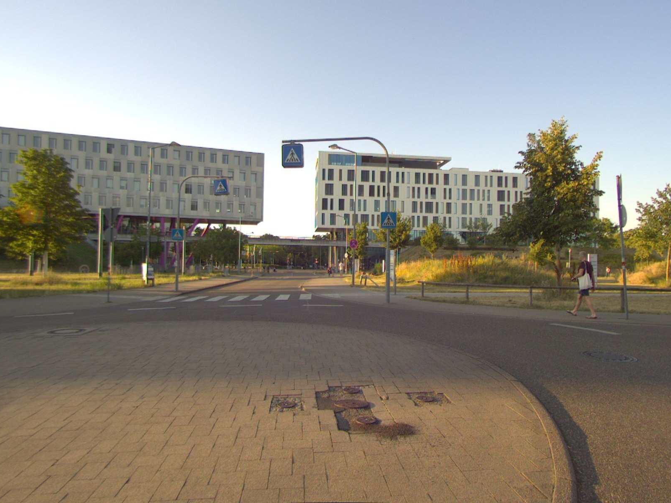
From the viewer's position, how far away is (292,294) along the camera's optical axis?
1823 cm

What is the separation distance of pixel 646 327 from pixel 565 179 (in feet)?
24.5

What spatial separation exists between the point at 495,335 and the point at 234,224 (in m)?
65.1

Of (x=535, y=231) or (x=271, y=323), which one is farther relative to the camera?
(x=535, y=231)

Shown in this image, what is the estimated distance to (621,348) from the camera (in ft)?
22.5

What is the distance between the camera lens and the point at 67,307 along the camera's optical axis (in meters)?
14.1

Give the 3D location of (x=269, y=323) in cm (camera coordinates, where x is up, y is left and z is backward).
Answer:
(-165, 158, -985)

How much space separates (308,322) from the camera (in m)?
9.96

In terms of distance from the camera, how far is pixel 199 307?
13260 millimetres

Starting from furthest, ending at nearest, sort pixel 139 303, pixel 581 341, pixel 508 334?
1. pixel 139 303
2. pixel 508 334
3. pixel 581 341

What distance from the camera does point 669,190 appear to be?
27514 millimetres

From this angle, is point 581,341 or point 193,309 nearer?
point 581,341

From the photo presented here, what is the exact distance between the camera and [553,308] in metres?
12.5

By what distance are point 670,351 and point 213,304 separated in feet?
40.1

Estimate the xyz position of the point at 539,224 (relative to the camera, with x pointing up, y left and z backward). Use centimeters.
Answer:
(98, -774, -1557)

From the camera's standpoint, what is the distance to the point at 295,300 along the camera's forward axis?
51.0ft

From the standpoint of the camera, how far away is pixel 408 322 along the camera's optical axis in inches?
385

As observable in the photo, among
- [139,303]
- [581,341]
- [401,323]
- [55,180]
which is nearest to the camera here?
[581,341]

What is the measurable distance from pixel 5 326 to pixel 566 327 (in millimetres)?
12693

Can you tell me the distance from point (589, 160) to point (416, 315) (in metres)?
9.14

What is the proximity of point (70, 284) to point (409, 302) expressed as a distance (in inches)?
744

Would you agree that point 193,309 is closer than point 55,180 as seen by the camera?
Yes

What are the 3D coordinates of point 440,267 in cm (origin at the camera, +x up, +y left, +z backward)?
(-108, -729, -2845)
